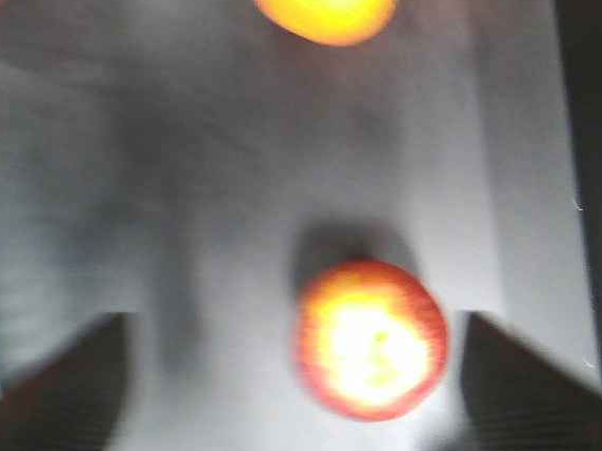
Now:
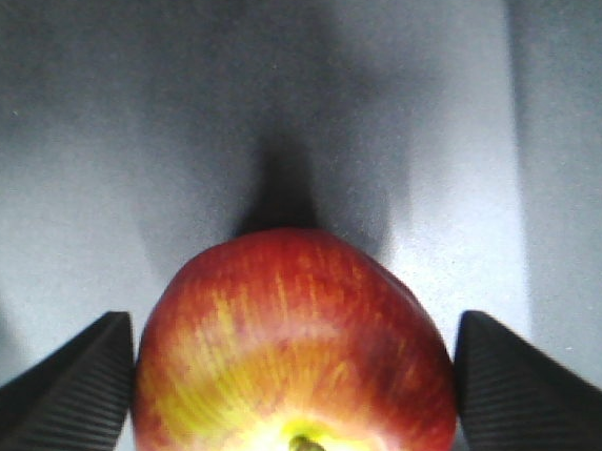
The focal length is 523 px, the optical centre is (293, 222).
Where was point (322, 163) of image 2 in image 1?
[358, 229]
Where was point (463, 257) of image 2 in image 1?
[442, 288]
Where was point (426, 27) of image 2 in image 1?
[415, 159]
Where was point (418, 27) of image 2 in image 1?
[411, 159]
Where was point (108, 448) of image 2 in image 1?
on the gripper
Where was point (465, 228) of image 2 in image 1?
[442, 271]
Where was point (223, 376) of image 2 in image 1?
[315, 298]
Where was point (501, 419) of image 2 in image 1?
on the gripper
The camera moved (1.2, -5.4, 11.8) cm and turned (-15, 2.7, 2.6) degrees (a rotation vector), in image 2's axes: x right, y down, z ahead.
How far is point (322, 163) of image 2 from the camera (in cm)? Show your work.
In image 1: (358, 229)
Lens distortion: small
Corrected for the turn = (358, 229) rotated by (15, -2.7, -2.6) degrees = (332, 87)
Shift in y = 87 - 163 = -76 px
Pixels from centre = 87 - 222 = -135 px
Depth = (focal length × move down - pixels from centre × move ahead) / shift = (523 × (-5.4) - (-135) × 11.8) / (-76) = (-2824.2 - (-1593)) / (-76) = -1231.2 / (-76) = 16.2 cm
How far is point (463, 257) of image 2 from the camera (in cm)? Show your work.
In image 1: (442, 288)
Lens distortion: small
Corrected for the turn = (442, 288) rotated by (15, -2.7, -2.6) degrees = (416, 144)
Shift in y = 144 - 257 = -113 px
Pixels from centre = 144 - 222 = -78 px
Depth = (focal length × move down - pixels from centre × move ahead) / shift = (523 × (-5.4) - (-78) × 11.8) / (-113) = (-2824.2 - (-920.4)) / (-113) = -1903.8 / (-113) = 16.8 cm
